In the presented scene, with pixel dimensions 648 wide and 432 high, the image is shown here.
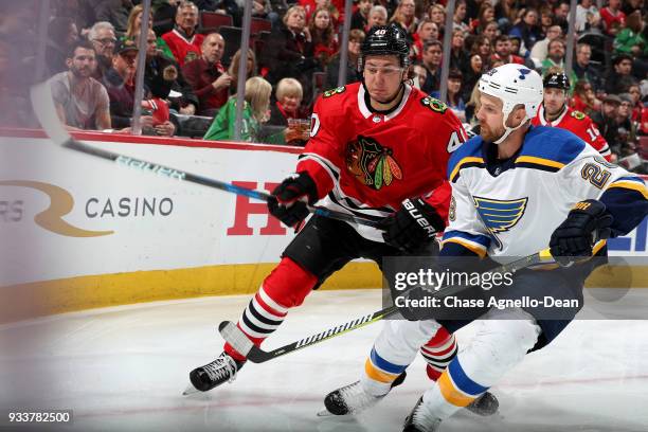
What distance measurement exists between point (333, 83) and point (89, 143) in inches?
103

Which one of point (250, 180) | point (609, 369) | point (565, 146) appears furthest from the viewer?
point (250, 180)

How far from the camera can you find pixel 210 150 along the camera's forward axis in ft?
32.4

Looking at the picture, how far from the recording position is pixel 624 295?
40.2 feet

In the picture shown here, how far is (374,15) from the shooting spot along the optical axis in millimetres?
11320

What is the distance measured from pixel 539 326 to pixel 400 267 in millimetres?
1365

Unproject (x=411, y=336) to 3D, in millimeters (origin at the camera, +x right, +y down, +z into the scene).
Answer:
(265, 365, 5781)

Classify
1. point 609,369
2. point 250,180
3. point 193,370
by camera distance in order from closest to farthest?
point 193,370, point 609,369, point 250,180

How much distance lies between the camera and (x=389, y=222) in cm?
646

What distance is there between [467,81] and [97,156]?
240 inches

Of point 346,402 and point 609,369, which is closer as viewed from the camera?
point 346,402

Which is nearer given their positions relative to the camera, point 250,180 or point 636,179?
point 636,179

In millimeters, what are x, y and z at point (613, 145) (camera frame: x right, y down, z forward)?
(1974, -480, 12984)

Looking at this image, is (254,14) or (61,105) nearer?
(61,105)

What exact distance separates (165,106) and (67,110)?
2.00 meters

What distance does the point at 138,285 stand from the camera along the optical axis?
9.48 m

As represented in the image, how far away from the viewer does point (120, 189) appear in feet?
29.7

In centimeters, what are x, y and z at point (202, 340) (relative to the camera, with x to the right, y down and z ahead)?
(-54, 55, 842)

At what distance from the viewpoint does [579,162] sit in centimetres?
543

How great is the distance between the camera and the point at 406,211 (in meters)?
6.21

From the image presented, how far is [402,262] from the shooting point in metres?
6.68

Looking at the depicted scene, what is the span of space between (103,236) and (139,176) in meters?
0.39

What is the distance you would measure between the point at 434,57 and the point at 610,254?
1.93 m
